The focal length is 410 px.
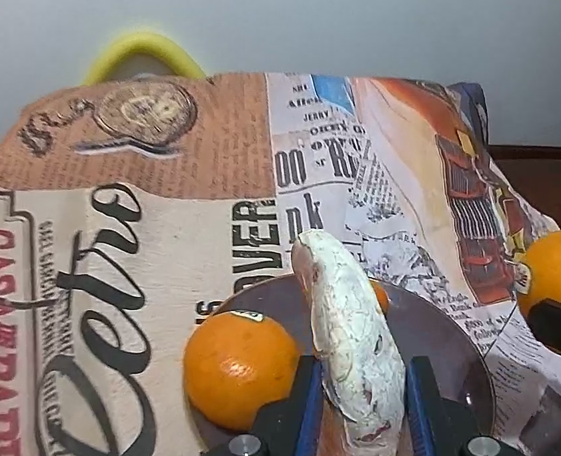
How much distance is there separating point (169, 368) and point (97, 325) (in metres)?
0.063

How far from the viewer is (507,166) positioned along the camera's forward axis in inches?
66.39

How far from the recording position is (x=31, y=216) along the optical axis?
34.2cm

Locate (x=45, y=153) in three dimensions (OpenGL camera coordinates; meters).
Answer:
(-0.257, 0.083, -0.384)

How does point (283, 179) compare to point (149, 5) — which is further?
point (149, 5)

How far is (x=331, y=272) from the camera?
12.1cm

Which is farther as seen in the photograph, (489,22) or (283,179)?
(489,22)

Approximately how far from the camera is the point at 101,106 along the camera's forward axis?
1.446 feet

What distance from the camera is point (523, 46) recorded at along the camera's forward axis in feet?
4.421

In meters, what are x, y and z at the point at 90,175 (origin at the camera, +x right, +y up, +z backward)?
(-0.193, 0.055, -0.379)

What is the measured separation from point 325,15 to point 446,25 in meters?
0.449

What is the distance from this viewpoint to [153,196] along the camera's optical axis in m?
0.379

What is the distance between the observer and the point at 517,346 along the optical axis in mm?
266

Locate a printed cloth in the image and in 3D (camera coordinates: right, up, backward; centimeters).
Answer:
(65, 267), at (-18.1, -2.8, -30.7)

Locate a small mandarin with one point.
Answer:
[380, 296]

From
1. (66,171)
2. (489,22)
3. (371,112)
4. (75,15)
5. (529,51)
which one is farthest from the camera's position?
(529,51)

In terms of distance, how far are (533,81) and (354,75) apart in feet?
2.830

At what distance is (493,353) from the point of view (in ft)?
0.860

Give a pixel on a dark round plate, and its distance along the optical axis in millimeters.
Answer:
(445,349), 260 millimeters

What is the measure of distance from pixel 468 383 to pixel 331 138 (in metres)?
0.301

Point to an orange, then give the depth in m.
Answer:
(240,372), 0.194 m
